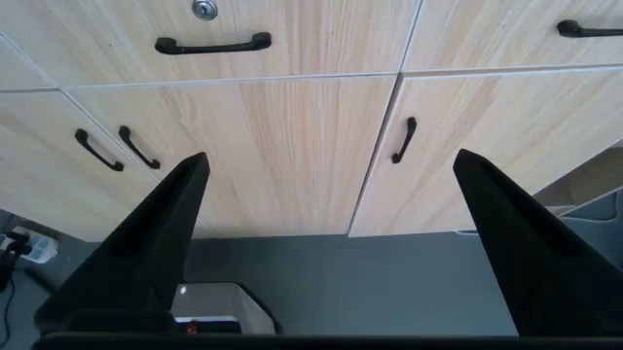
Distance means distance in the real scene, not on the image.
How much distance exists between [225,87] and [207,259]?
2.619 feet

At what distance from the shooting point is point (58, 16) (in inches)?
12.27

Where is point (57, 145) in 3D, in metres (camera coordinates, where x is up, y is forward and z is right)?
(0.050, 0.528, -0.422)

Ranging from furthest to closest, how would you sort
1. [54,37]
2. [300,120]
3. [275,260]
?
[275,260], [300,120], [54,37]

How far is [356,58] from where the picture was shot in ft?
1.280

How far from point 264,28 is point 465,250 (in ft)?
3.313

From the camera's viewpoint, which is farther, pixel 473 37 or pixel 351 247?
pixel 351 247

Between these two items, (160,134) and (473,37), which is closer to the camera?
(473,37)

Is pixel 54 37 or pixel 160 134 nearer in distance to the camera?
pixel 54 37

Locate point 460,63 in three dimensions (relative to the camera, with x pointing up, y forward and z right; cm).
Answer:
(14.5, 41.1, 19.5)

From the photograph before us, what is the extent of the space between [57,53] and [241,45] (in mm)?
210

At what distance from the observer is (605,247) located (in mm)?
1085

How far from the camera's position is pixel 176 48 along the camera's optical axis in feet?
1.124

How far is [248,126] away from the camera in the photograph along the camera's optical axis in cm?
50.0

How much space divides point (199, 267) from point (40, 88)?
776mm

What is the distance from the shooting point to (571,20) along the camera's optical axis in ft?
1.152

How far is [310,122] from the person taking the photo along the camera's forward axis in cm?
50.0

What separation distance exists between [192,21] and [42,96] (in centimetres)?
25.7

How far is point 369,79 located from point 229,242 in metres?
0.841

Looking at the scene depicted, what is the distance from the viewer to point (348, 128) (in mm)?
522

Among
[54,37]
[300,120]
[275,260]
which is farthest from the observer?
[275,260]

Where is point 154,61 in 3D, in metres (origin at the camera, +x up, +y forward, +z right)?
(0.134, 0.372, -0.184)

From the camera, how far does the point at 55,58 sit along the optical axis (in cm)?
35.9
